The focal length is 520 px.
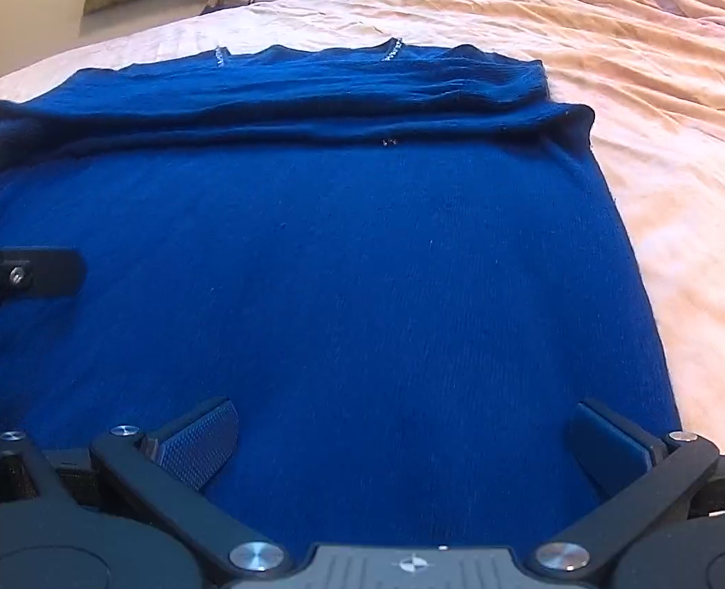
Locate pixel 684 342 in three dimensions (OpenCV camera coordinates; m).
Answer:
(0.111, 0.017, 0.155)

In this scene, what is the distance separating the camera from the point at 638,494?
66mm

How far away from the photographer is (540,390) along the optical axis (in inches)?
5.70

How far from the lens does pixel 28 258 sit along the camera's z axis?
15.2cm

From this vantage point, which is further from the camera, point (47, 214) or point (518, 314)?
point (47, 214)

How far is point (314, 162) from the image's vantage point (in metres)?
0.259

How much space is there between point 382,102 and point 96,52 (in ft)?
1.599

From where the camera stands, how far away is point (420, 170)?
9.59 inches

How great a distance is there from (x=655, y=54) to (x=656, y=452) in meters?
0.497

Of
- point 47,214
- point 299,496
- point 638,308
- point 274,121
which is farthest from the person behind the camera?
point 274,121

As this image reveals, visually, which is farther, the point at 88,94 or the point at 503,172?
the point at 88,94

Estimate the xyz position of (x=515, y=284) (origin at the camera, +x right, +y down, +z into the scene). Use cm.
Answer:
(5.4, -0.3, 17.8)

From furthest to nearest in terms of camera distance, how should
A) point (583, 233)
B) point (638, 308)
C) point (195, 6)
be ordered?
point (195, 6), point (583, 233), point (638, 308)

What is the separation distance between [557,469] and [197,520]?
9.7 cm

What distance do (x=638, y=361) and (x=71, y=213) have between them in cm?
25.8

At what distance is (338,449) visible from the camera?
0.443 ft

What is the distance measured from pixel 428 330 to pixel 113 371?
0.104m

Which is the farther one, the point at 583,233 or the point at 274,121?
the point at 274,121

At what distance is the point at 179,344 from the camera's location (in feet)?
0.542

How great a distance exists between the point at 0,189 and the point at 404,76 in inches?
11.01

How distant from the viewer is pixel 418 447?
0.134 metres

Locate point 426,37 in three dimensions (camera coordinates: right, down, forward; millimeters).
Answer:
(58, -250, 460)

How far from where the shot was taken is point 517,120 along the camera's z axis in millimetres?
265
